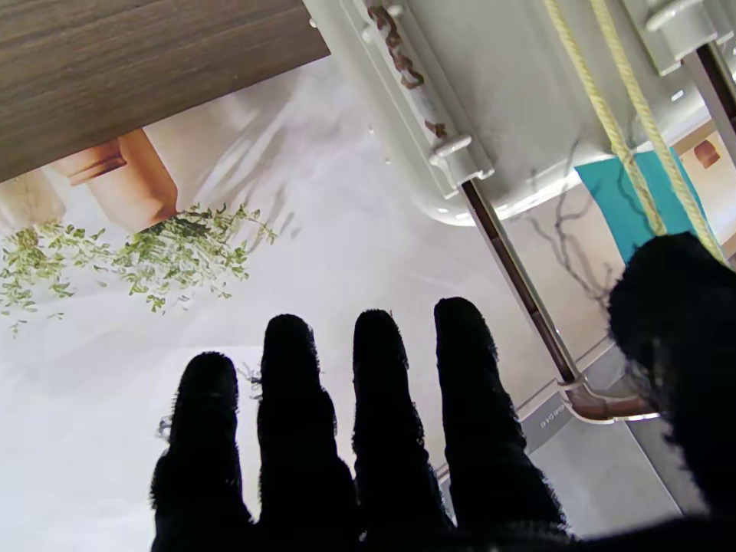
I need to know which of the surface at (112, 317) and the surface at (612, 108) is farther from the camera. surface at (112, 317)
What distance is the surface at (35, 367) from the camera at in centimetres? Number only. 46.2
Pick the farther one: the surface at (533, 57) or the surface at (126, 461). surface at (126, 461)
Measure how far the surface at (533, 57) and the surface at (112, 317) are from each other. Use centimetres. Number only. 50.7
